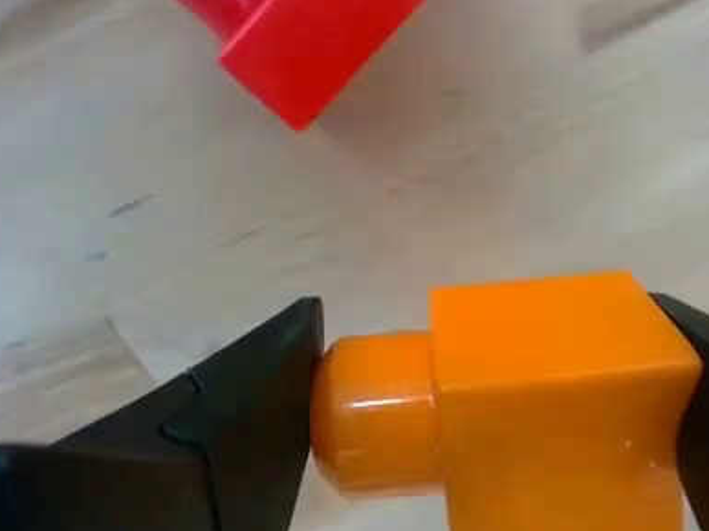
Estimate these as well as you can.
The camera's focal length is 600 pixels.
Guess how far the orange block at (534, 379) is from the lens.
~84 millimetres
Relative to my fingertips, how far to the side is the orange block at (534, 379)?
Right by 4 millimetres
